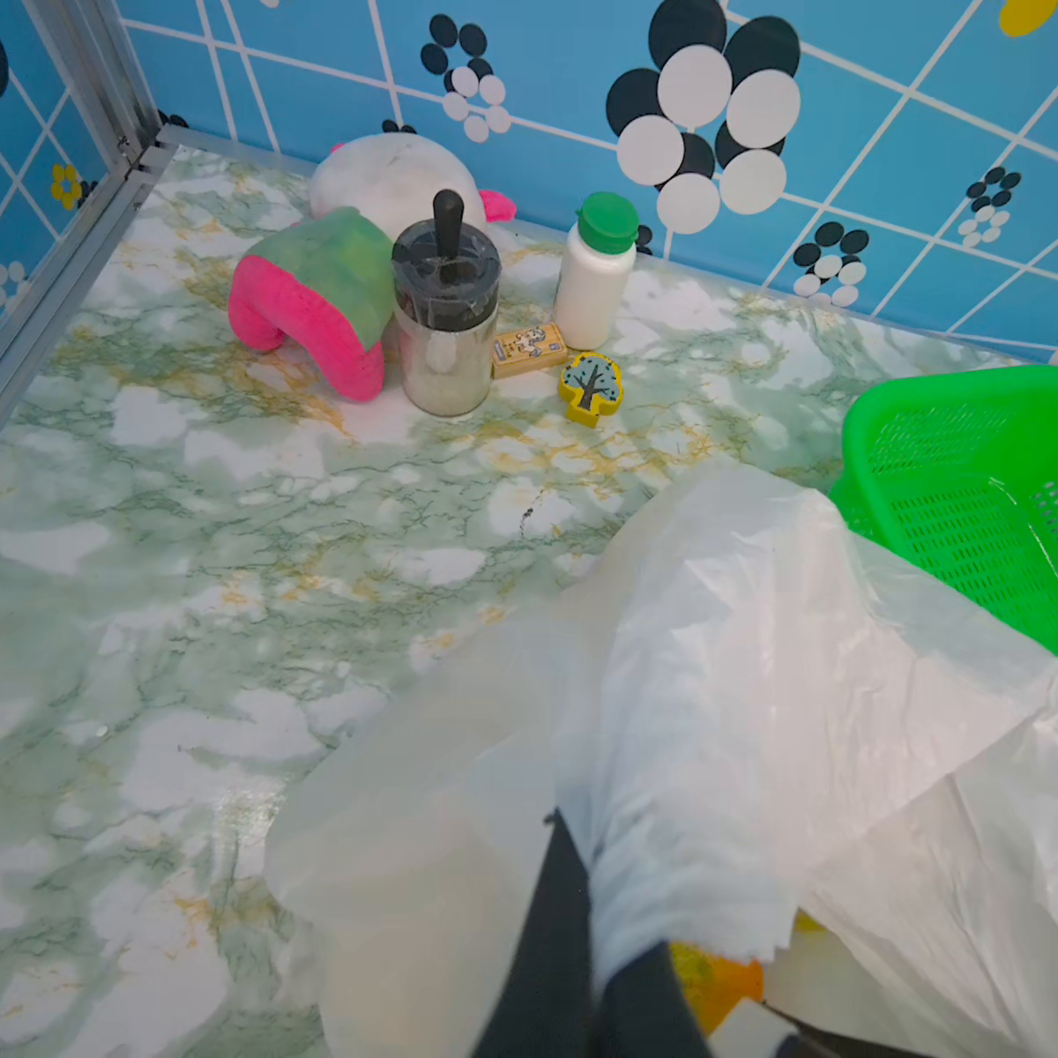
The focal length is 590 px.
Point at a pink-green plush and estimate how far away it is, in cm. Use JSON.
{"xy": [318, 294], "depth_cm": 36.3}
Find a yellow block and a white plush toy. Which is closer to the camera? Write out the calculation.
Yellow block: at (588, 389), depth ≈ 44.8 cm
White plush toy: at (391, 173), depth ≈ 40.4 cm
Comparison: 40.4 < 44.8
Closer to the camera: white plush toy
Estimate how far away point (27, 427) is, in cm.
36.1
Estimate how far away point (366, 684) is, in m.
0.340
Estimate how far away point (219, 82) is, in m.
0.481
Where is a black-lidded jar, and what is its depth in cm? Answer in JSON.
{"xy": [444, 322], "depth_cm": 34.5}
